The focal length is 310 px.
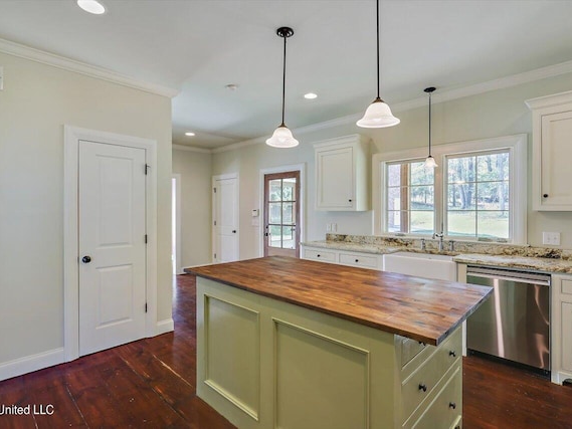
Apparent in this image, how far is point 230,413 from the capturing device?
196 cm

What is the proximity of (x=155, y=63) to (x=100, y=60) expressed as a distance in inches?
18.2

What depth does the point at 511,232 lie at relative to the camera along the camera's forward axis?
3067 mm

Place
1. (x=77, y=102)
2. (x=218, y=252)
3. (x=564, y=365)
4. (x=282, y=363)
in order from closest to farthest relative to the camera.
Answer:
(x=282, y=363) < (x=564, y=365) < (x=77, y=102) < (x=218, y=252)

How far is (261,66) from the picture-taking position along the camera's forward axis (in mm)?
2840

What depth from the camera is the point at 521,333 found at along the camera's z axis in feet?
8.34

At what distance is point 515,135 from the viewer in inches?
118

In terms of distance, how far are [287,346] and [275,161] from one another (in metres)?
4.05

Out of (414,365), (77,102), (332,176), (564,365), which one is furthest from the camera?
(332,176)

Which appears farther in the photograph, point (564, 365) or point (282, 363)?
point (564, 365)

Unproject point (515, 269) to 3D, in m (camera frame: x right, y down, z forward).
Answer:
(1.88, 0.45, 2.54)

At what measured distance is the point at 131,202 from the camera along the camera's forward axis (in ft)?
10.4

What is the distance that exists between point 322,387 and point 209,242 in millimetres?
5574

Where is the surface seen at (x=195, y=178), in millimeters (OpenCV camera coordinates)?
(-1876, -752, 6493)

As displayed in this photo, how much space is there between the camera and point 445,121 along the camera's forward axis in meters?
3.47

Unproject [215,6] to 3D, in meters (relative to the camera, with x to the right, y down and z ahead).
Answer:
(-0.45, -1.34, 2.02)

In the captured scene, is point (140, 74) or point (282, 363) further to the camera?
point (140, 74)

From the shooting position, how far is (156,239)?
3350mm

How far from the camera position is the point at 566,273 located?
233 cm

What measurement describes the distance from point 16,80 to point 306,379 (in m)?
3.11

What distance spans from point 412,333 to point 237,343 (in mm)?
1153

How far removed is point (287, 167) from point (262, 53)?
258 cm

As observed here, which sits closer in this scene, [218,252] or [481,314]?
[481,314]
